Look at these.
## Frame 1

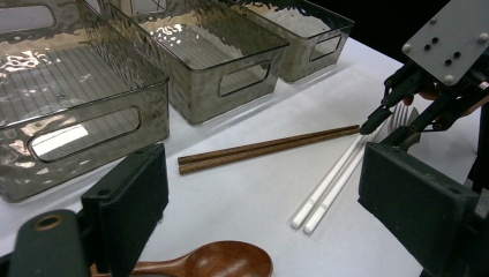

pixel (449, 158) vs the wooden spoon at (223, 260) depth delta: 14.8 centimetres
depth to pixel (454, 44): 21.0 centimetres
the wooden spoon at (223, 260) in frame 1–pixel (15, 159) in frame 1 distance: 16.8 centimetres
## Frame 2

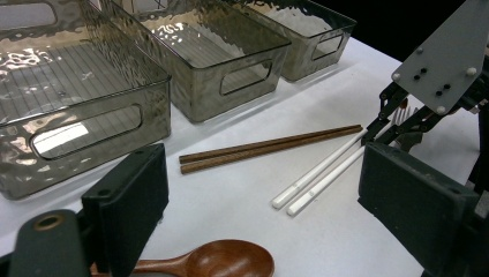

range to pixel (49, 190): 21.4 centimetres
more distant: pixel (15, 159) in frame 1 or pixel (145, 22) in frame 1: pixel (145, 22) in frame 1
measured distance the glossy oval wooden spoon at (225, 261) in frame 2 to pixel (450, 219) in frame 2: 15.8 centimetres
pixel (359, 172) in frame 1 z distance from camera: 29.2 centimetres
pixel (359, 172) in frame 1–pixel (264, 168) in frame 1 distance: 11.4 centimetres
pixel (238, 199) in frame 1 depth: 24.2 centimetres
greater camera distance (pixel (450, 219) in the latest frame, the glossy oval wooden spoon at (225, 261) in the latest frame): the glossy oval wooden spoon at (225, 261) in the latest frame
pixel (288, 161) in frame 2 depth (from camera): 28.5 centimetres
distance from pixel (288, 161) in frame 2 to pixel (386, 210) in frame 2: 20.2 centimetres
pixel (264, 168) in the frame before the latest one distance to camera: 27.4 centimetres
